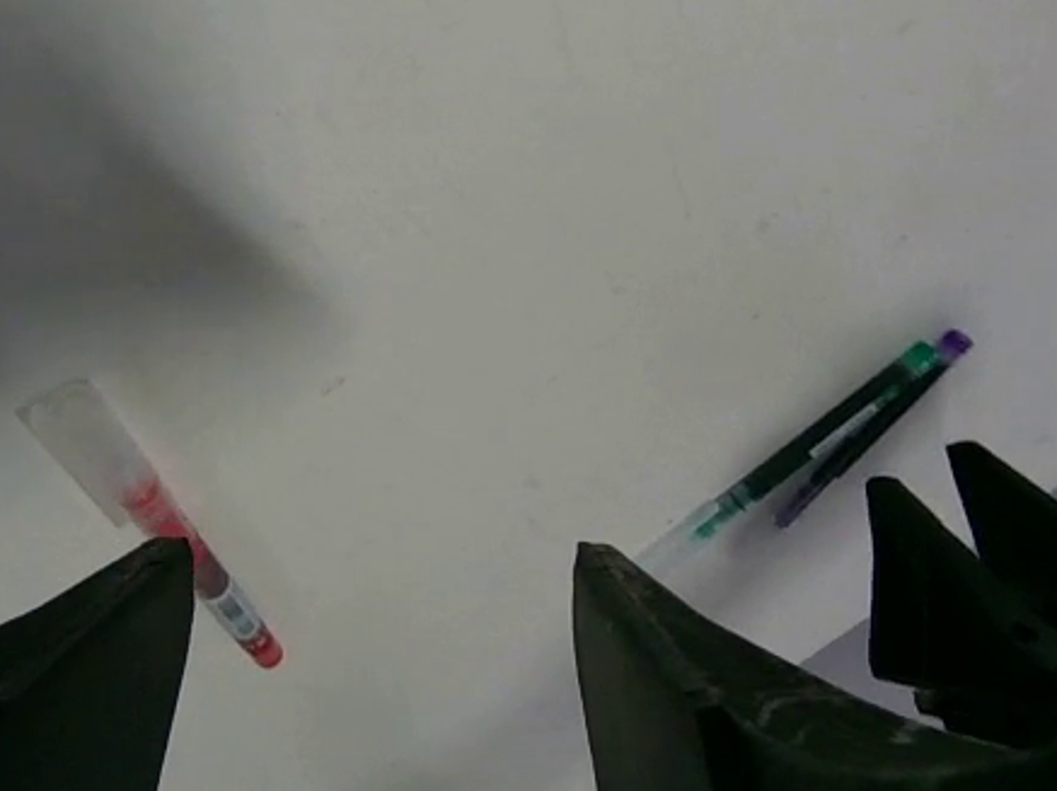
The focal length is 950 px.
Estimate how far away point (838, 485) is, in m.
0.44
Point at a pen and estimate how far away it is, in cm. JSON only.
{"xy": [835, 463], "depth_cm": 40.1}
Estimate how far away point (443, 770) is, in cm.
50.6
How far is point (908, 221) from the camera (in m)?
0.28
